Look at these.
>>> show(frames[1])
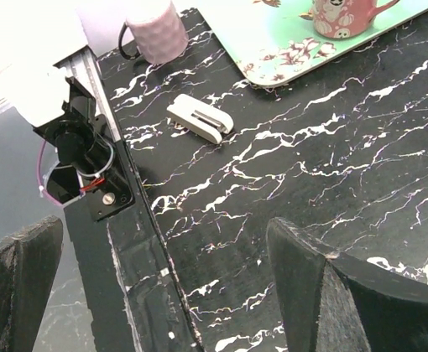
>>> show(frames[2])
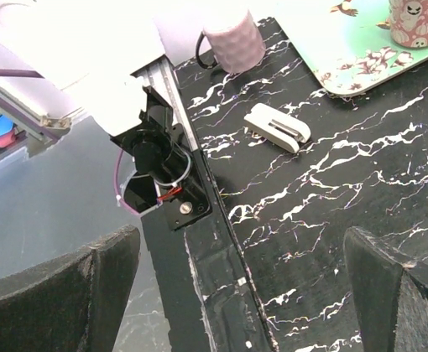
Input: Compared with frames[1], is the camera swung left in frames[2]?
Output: yes
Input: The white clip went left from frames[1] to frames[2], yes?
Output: no
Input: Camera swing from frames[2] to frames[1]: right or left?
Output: right
